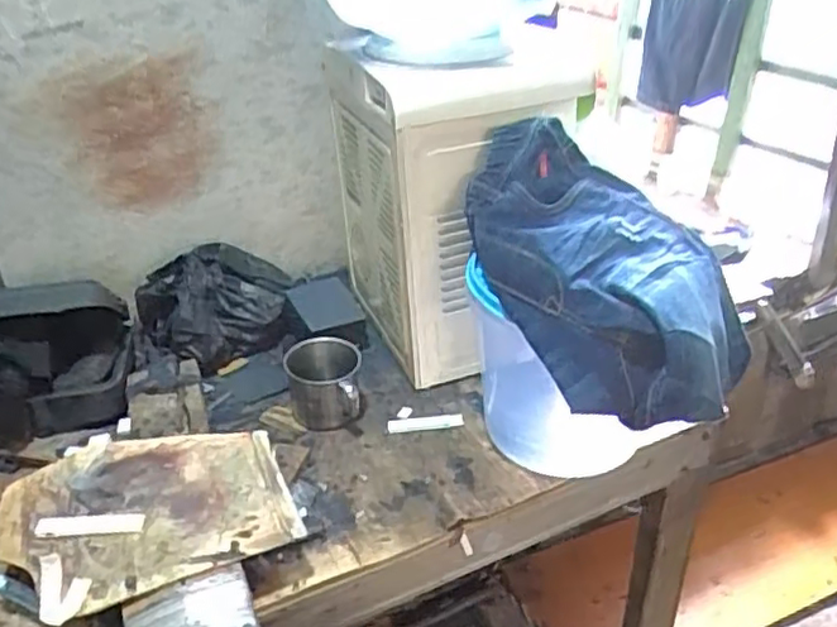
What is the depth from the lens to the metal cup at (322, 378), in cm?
84.3
